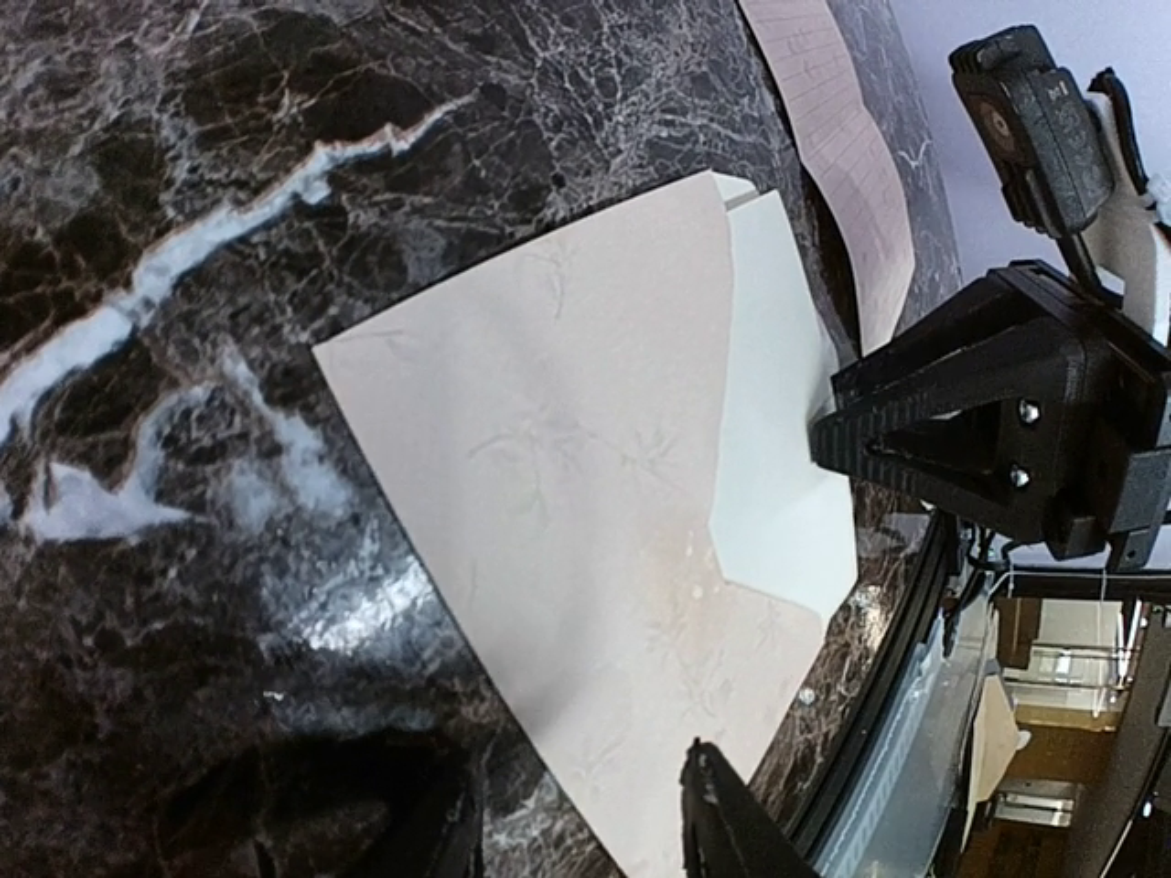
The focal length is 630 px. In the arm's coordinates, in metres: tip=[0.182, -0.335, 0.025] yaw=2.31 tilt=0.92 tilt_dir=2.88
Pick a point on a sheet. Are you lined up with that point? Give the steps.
Sheet: at (848, 160)
Going straight down, the gripper lands at: (521, 746)
Error right in the picture: about 0.190 m
Error up in the picture: about 0.180 m
Picture right, in the arm's axes = (cos(yaw), sin(yaw)) = (cos(2.31), sin(2.31)) = (-0.674, 0.739)
Picture up, in the arm's axes = (-sin(yaw), cos(yaw)) = (-0.739, -0.674)
Move = error right * picture right + error up * picture up = 0.190 * (-0.674, 0.739) + 0.180 * (-0.739, -0.674) = (-0.261, 0.019) m
Goal = tip + move = (0.182, -0.335) + (-0.261, 0.019) = (-0.079, -0.316) m
Length of the move = sqrt((-0.261)^2 + 0.019^2) = 0.262 m
Lined up (within 0.02 m)? 0.262 >= 0.02, so no
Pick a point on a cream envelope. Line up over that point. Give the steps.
Cream envelope: at (535, 403)
Going straight down, the gripper lands at: (521, 746)
Error right in the picture: about 0.005 m
Error up in the picture: about 0.062 m
Picture right, in the arm's axes = (cos(yaw), sin(yaw)) = (cos(2.31), sin(2.31)) = (-0.674, 0.739)
Picture up, in the arm's axes = (-sin(yaw), cos(yaw)) = (-0.739, -0.674)
Move = error right * picture right + error up * picture up = 0.005 * (-0.674, 0.739) + 0.062 * (-0.739, -0.674) = (-0.049, -0.038) m
Goal = tip + move = (0.182, -0.335) + (-0.049, -0.038) = (0.133, -0.373) m
Length of the move = sqrt((-0.049)^2 + (-0.038)^2) = 0.062 m
Lined up before moving (within 0.02 m)? 0.062 >= 0.02, so no
